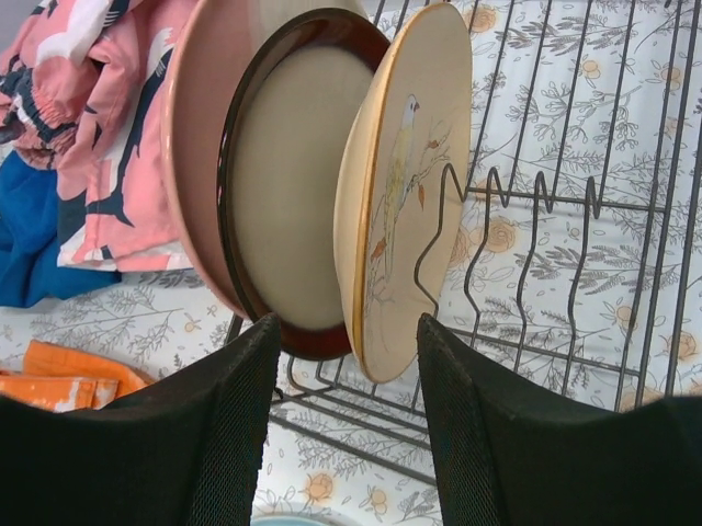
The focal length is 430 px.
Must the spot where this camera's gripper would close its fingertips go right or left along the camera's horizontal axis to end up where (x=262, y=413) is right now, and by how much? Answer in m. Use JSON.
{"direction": "left", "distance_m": 0.023}

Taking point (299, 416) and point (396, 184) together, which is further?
point (299, 416)

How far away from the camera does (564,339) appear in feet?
1.007

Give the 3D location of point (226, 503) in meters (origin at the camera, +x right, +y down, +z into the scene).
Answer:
(-0.025, 0.047, 0.085)

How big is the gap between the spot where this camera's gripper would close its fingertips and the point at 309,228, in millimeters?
92

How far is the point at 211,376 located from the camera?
0.090 m

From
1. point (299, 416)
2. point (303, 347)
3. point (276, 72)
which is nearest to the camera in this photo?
point (276, 72)

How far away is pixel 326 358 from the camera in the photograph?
239 millimetres

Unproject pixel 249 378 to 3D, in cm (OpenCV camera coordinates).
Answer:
(-2.4, 2.6, 10.3)

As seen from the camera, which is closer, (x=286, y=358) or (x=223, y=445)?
(x=223, y=445)

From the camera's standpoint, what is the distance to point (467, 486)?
82 mm

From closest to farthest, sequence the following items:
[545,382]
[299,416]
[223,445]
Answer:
[223,445], [545,382], [299,416]

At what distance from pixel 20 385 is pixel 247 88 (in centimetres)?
34.4

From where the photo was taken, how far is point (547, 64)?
357 millimetres

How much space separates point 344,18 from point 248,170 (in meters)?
0.103

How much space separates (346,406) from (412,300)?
10.8cm

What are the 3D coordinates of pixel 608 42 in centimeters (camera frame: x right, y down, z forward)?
(21.0, -18.5, 34.9)

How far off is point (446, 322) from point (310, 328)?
13.1 centimetres

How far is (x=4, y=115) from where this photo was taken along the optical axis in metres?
0.381

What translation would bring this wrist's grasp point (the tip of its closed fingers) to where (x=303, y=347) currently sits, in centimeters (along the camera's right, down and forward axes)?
(-2.4, 2.3, 8.0)

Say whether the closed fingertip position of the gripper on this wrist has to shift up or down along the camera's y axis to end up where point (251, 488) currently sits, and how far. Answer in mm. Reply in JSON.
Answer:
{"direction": "down", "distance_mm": 35}

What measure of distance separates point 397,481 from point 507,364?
0.117 metres

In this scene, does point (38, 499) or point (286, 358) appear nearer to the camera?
point (38, 499)

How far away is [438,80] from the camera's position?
24.4 centimetres

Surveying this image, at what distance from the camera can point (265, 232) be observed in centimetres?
21.0

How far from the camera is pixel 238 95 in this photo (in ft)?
0.592

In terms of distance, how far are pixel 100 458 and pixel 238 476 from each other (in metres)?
0.052
